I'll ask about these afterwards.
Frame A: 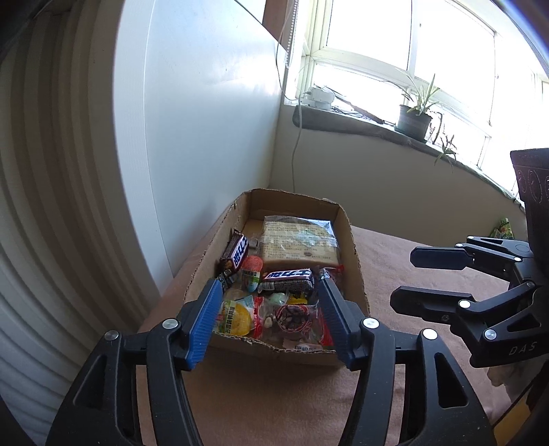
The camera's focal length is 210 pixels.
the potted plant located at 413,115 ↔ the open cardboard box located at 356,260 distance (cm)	70
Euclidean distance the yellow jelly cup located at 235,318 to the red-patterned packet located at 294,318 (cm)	6
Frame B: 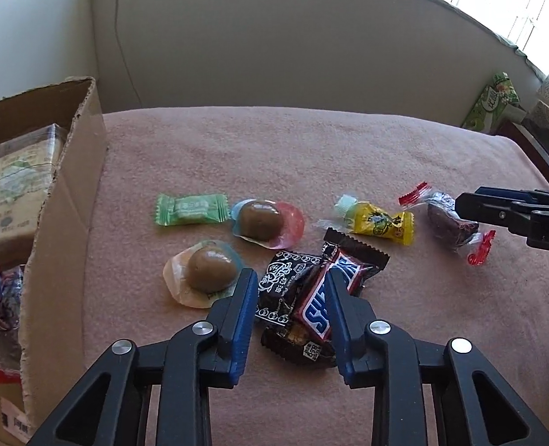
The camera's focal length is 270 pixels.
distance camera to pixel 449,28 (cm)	50
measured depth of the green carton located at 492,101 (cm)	65
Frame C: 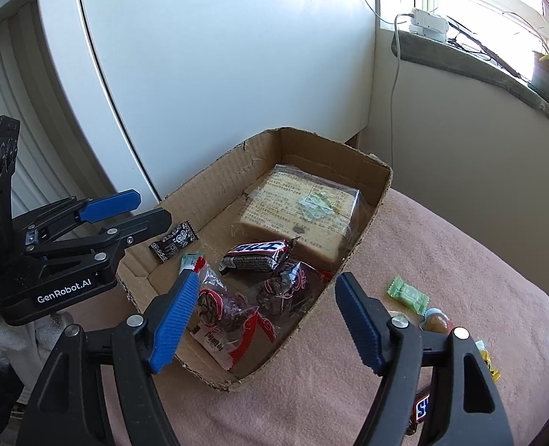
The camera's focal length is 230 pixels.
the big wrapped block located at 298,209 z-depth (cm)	23
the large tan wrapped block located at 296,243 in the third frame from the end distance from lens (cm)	29
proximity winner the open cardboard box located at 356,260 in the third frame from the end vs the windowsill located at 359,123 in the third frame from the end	open cardboard box
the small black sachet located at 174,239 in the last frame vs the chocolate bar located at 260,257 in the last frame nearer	chocolate bar
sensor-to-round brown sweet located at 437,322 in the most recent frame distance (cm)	16
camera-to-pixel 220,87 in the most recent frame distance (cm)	25
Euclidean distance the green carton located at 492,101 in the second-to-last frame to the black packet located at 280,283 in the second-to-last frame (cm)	101
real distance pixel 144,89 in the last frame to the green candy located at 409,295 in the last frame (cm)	34
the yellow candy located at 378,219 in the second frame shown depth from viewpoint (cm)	18
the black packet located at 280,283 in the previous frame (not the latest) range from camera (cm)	14
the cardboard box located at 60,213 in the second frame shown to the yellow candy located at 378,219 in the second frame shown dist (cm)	20
